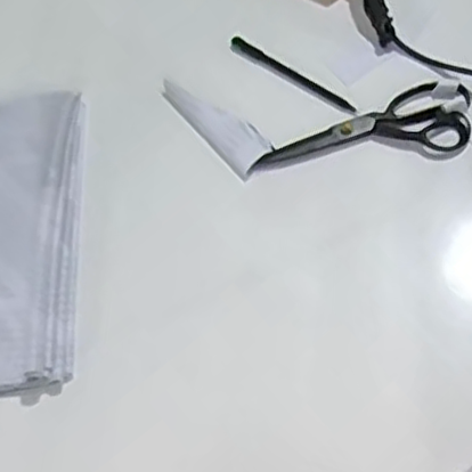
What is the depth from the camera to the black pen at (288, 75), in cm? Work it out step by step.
Edge pixels: (231, 38), (355, 112)
True size across the line of sight ≈ 14.7 cm
Apparent size = √((355 − 231)² + (112 − 38)²) = 144 px
Focal length ≈ 760 px
Distance = focal length × true size / apparent size = 760 × 14.7 / 144 = 77.6 cm
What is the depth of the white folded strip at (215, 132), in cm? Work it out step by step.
Edge pixels: (164, 80), (250, 171)
True size across the line of sight ≈ 12.2 cm
Apparent size = √((250 − 164)² + (171 − 80)²) = 125 px
Distance = focal length × true size / apparent size = 760 × 12.2 / 125 = 74.2 cm
